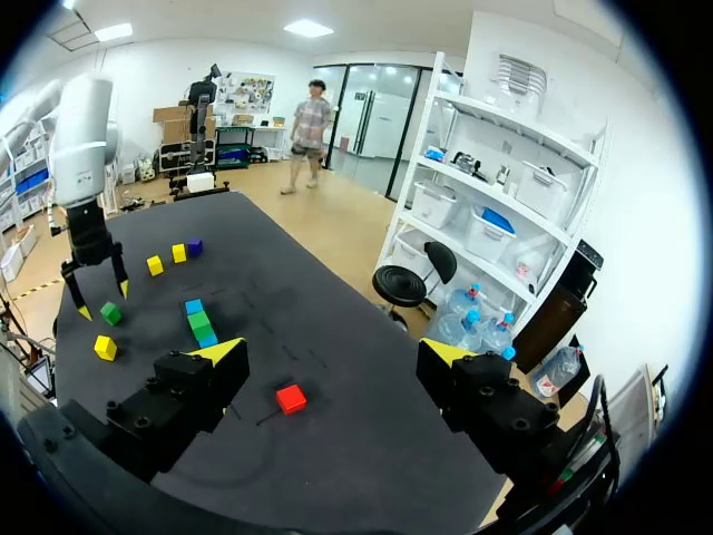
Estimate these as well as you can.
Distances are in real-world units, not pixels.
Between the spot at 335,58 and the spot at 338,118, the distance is 1.3 m.
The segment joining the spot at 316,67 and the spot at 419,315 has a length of 4.7 m.
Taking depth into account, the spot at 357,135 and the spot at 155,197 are 3.2 m apart.
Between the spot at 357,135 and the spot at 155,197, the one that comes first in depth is the spot at 155,197.
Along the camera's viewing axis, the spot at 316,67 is 3.4 m out.
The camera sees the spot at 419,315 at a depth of 1.6 m.
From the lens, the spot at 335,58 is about 3.1 m away.
